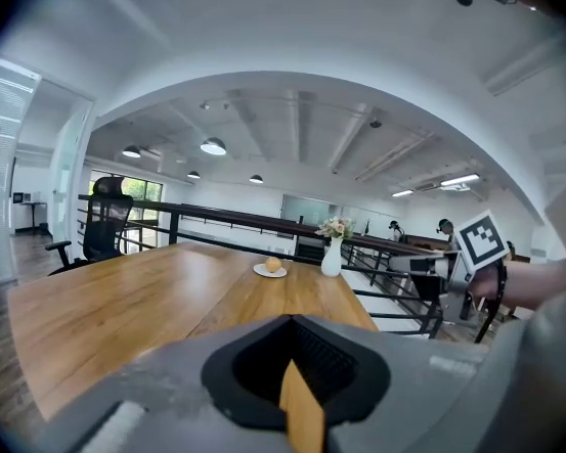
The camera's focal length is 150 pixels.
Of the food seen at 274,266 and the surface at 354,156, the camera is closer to the food seen at 274,266.
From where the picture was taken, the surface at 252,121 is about 3.85 m away.
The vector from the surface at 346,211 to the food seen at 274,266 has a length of 5.97 m.
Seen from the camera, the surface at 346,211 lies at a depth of 5.97 m.
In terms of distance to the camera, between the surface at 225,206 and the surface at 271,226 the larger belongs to the surface at 225,206.
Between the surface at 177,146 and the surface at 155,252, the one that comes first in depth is the surface at 155,252.
